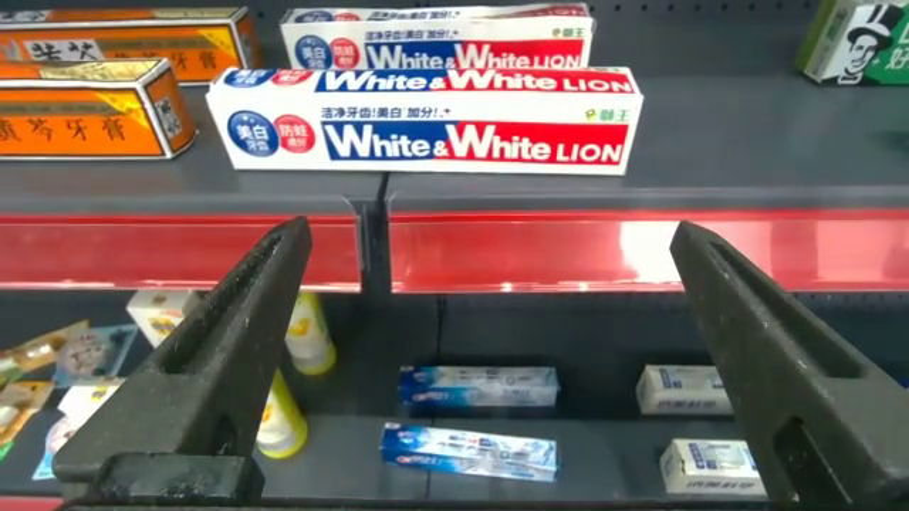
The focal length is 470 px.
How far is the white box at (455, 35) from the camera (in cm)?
31.5
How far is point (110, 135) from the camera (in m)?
0.25
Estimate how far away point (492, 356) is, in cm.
65.6
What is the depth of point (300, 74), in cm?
23.1
